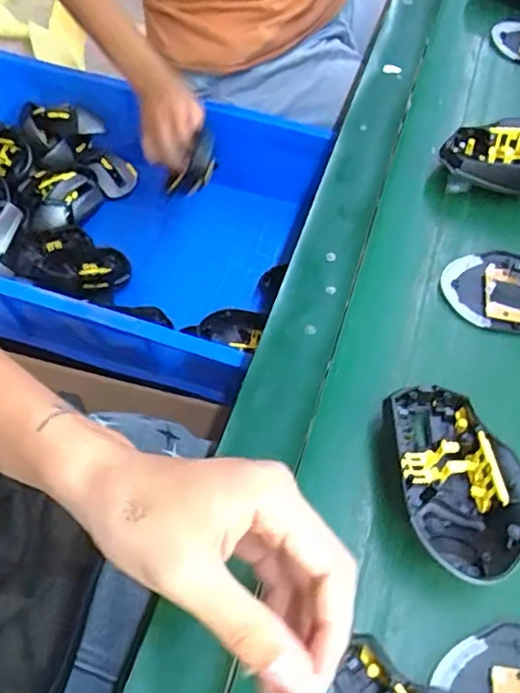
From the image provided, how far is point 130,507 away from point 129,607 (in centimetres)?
22.5

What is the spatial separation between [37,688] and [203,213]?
709 mm

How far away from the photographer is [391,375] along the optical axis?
40.5 cm

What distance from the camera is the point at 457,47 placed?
60.1cm

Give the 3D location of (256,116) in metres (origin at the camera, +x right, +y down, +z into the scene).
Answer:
(-0.005, -0.327, 0.829)

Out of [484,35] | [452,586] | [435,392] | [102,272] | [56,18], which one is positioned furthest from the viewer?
[56,18]

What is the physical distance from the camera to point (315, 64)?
822 mm

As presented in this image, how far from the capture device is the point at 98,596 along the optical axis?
0.401m

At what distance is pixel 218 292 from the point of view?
85.5cm

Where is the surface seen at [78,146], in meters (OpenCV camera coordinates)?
(-0.273, -0.302, 0.890)

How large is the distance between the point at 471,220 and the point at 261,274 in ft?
1.322

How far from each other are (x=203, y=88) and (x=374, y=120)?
417mm

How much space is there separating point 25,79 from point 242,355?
574 mm

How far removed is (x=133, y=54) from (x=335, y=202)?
40.9 cm

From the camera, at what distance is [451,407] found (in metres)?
0.359

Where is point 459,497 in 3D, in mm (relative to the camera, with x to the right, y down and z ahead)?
(117, 88, 336)

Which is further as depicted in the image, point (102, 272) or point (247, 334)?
point (102, 272)

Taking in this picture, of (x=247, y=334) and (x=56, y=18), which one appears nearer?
(x=247, y=334)

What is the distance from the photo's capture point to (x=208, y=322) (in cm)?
71.9

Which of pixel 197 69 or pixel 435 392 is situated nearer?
pixel 435 392

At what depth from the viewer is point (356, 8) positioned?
82.6 centimetres

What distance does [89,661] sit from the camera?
1.286 ft

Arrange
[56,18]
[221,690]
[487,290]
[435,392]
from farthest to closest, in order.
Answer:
[56,18], [487,290], [435,392], [221,690]
